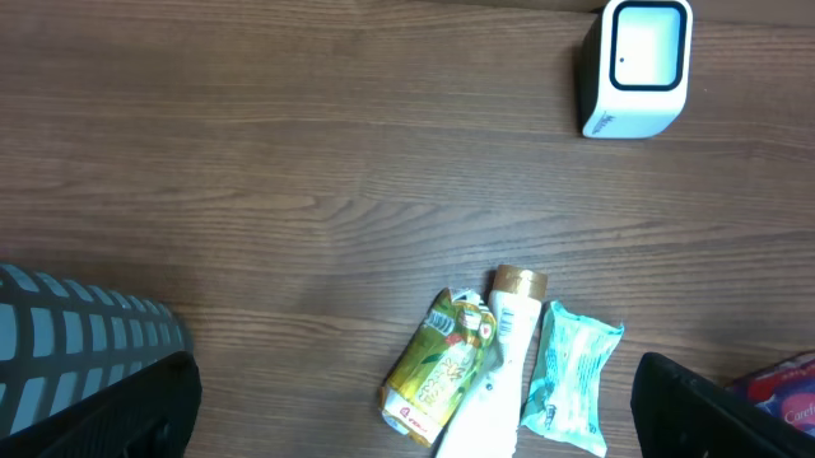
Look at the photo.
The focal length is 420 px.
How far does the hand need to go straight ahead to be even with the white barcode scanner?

Approximately 36.7 centimeters.

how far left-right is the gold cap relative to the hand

10.3 centimeters to the right, approximately.

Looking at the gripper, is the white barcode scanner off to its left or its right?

Right, as far as I can tell.

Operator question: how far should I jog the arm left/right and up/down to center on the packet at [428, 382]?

Slide 1.7 centimeters to the right and 20.5 centimeters down.

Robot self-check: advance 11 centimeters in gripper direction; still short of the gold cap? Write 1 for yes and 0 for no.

1

